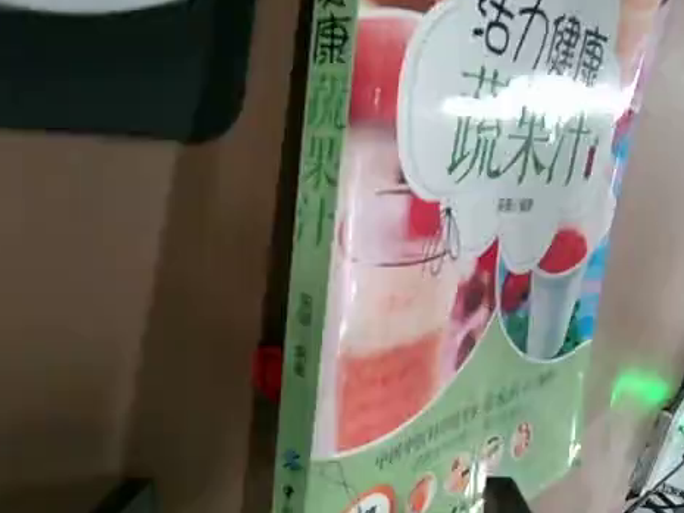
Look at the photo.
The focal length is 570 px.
How far off is the spot at (478, 183) from whoever took this picture? No need to be exact. Answer: roughly 17 cm
In this picture, how far from the camera is the spot at (130, 152)? No need to be exact. Answer: roughly 11 cm
What is the Euclidean distance between the spot at (674, 374) and the spot at (130, 152)? No need to be exact. Answer: roughly 76 cm
How far does the camera sit from the spot at (674, 374)? No need to be exact. Answer: roughly 70 cm
Distance from camera: which is greater, the spot at (621, 481) or the spot at (162, 235)? Answer: the spot at (621, 481)
Estimate the true distance between the spot at (621, 481) and the spot at (478, 183). No need to be exact. Answer: roughly 69 cm
Camera-to-spot at (397, 205) range? No need to be exact. Answer: roughly 14 cm
Distance from the spot at (397, 228) to the spot at (162, 235)? No need to be exact. Answer: roughly 6 cm
